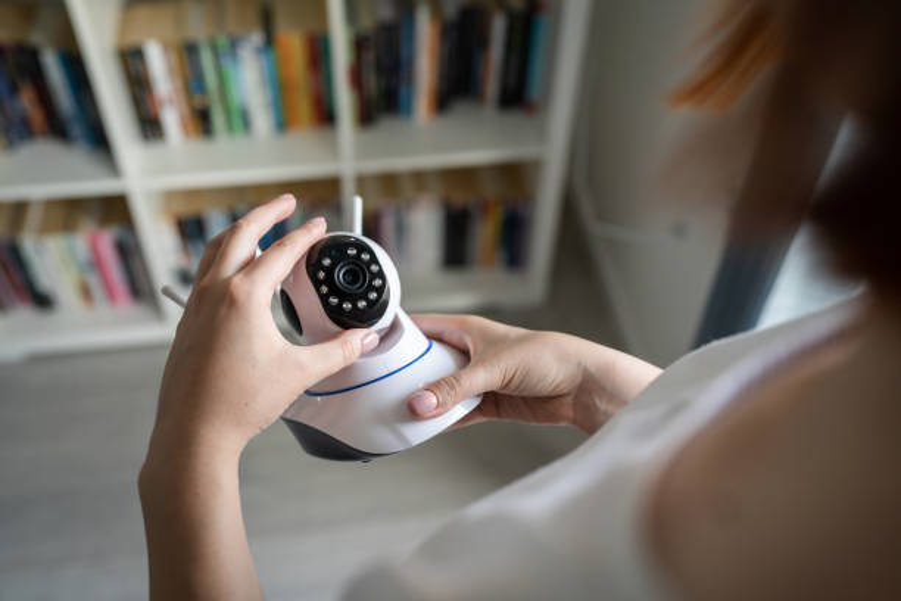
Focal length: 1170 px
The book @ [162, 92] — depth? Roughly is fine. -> The book @ [162, 92] sits about 2.1 metres away.
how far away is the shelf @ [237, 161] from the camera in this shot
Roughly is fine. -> The camera is 2.1 metres from the shelf @ [237, 161].
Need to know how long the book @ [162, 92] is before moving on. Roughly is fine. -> It measures roughly 0.2 metres.
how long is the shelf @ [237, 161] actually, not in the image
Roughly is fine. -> Probably 0.4 metres.
